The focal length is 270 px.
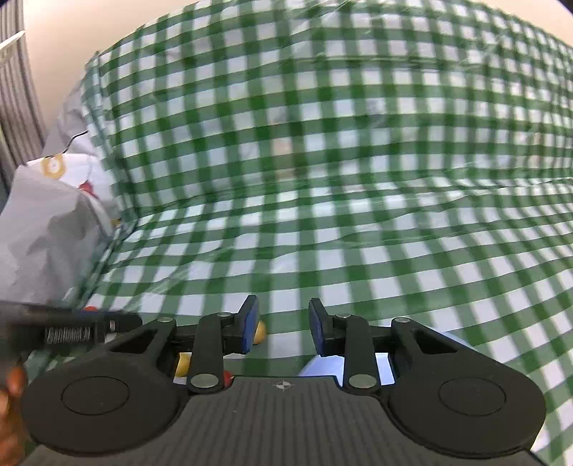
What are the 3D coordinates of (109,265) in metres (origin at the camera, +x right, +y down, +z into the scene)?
(-0.320, 0.045, 0.413)

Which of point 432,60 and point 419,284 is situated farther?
point 432,60

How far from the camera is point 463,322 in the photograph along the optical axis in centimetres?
24.5

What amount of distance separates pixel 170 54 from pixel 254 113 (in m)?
0.220

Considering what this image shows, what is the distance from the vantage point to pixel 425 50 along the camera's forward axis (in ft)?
1.188

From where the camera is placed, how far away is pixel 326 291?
0.313m

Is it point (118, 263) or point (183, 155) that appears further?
point (183, 155)

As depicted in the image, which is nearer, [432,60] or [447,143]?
[432,60]

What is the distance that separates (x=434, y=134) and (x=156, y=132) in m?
0.544

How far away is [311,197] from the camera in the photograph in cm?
46.7

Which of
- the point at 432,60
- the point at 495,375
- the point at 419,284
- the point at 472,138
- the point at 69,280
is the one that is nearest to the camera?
the point at 495,375

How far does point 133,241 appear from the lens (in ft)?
1.507

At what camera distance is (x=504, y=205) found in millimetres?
372

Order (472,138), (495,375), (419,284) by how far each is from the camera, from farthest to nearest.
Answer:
(472,138)
(419,284)
(495,375)

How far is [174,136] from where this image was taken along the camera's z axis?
17.93 inches

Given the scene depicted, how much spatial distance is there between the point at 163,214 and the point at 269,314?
34.7cm

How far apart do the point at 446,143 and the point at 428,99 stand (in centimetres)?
9.7

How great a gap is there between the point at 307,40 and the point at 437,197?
361 mm

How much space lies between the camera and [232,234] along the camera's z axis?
1.407ft

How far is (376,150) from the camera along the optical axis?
46.4 centimetres

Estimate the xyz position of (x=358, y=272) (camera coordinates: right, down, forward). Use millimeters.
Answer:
(94, 40, 328)

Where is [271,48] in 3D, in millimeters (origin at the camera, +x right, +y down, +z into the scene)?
(-22, -340, 387)

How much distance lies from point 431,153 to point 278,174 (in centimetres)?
31.2
